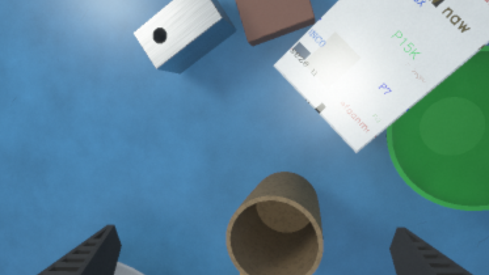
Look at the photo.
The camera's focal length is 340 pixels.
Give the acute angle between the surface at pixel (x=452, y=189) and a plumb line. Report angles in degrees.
About 32 deg

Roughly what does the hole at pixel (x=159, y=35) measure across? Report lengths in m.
About 0.014 m

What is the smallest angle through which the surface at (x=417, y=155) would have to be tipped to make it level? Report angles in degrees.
About 45 deg

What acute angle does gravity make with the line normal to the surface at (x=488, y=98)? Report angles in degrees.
About 42 deg

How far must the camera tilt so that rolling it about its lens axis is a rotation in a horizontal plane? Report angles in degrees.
About 13 deg

